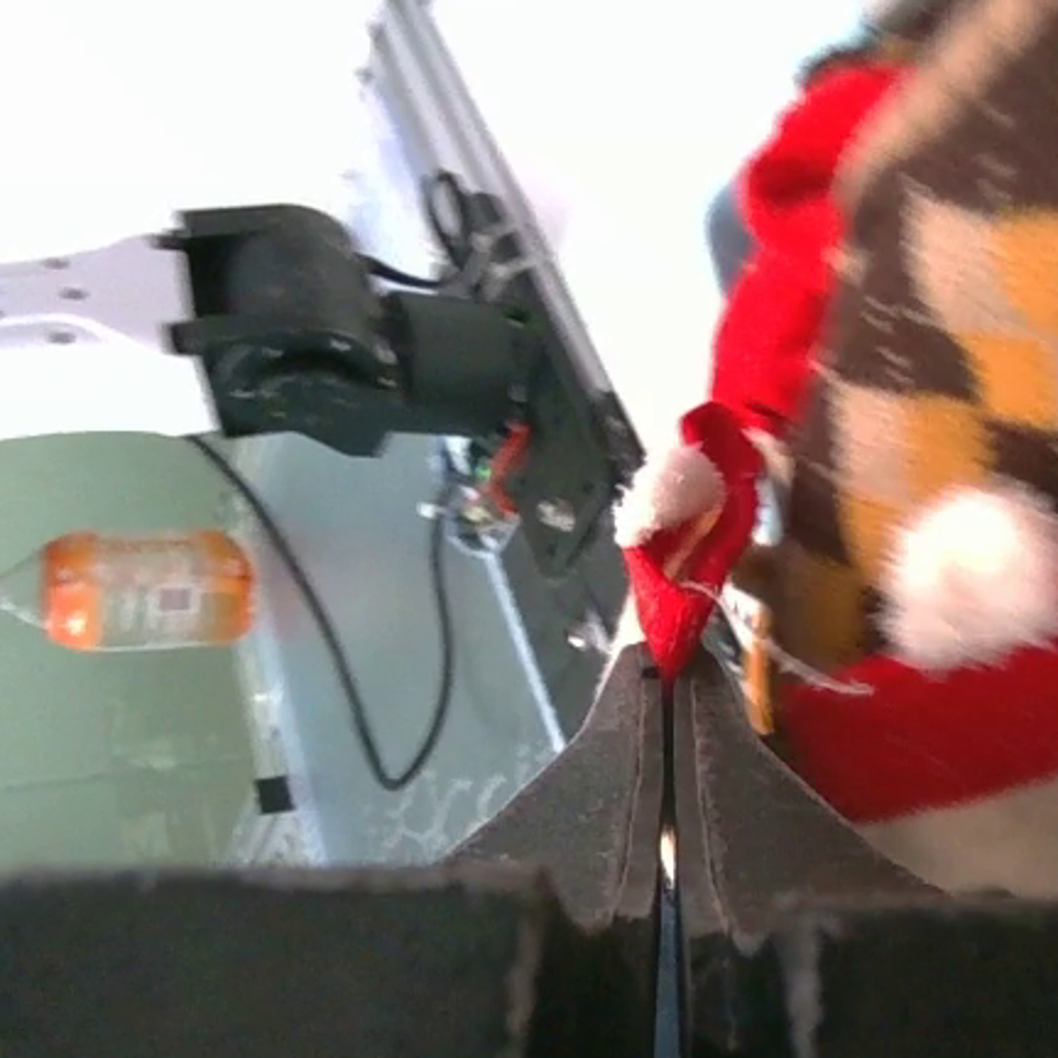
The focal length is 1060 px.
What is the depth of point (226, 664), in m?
0.970
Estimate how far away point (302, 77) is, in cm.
67.7
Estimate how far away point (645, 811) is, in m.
0.089
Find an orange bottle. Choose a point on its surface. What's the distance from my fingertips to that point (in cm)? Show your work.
Where the fingertips would meet: pixel (671, 666), depth ≈ 14.9 cm
Orange bottle: pixel (126, 589), depth ≈ 81.4 cm
Ahead = object depth - fingertip depth = 81.4 - 14.9 = 66.5 cm
Right of the fingertips ≈ -43.0 cm
Down from the fingertips ≈ 1.6 cm
Total distance = sqrt(ahead^2 + right^2 + down^2) = sqrt(66.5^2 + (-43.0)^2 + 1.6^2) = 79.2 cm
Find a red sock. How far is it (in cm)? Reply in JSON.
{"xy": [689, 547], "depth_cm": 13.2}
